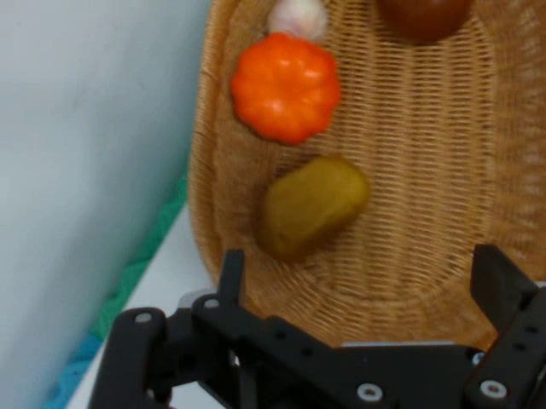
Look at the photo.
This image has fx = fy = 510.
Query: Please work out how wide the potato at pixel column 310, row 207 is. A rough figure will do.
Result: 6 centimetres.
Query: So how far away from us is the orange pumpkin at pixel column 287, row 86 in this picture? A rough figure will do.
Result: 38 centimetres.
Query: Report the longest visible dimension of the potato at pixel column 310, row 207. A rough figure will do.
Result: 9 centimetres.
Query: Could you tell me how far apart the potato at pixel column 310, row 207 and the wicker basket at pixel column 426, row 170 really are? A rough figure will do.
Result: 10 centimetres.
